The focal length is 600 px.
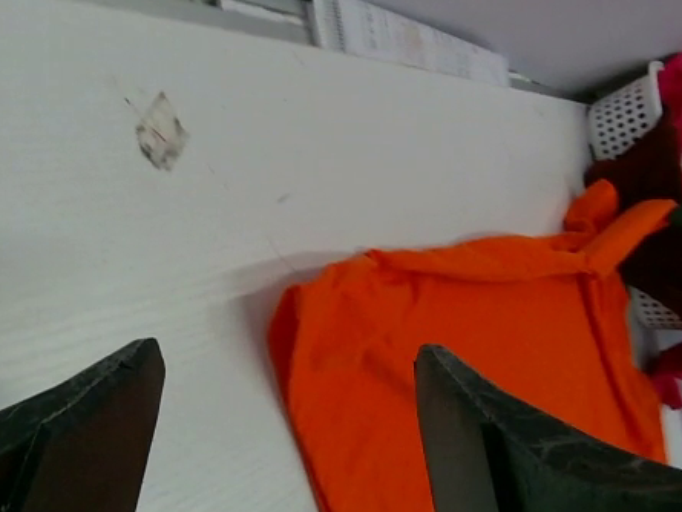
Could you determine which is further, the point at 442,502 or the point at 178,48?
the point at 178,48

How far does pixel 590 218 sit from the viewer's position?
0.64 meters

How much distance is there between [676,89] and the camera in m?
0.83

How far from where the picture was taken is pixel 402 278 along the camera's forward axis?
1.137 feet

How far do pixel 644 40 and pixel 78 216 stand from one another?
2.377 ft

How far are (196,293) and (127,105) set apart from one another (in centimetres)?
7.7

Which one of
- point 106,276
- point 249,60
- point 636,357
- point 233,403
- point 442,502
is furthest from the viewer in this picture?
point 636,357

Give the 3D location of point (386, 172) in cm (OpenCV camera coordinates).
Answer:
(2.7, -5.0, 37.1)

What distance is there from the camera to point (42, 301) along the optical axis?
0.18 m

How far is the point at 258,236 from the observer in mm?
271

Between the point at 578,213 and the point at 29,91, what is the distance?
0.56 meters

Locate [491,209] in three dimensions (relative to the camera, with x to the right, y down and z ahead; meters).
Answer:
(0.119, -0.036, 0.488)

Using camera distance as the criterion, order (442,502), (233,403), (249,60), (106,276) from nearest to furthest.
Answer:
(442,502) → (106,276) → (233,403) → (249,60)

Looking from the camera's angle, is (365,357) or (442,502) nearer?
(442,502)

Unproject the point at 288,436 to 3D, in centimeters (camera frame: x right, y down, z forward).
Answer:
(-2.3, 7.9, 25.9)

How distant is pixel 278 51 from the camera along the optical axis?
1.016 ft

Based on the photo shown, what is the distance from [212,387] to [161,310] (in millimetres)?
37

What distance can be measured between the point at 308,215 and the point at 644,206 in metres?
0.46

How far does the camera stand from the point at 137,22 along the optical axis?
240 millimetres

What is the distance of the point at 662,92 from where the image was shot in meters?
0.80

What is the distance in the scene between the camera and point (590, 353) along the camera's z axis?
611 mm

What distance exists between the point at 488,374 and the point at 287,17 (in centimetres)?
26.5

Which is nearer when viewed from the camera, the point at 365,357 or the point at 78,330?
the point at 78,330
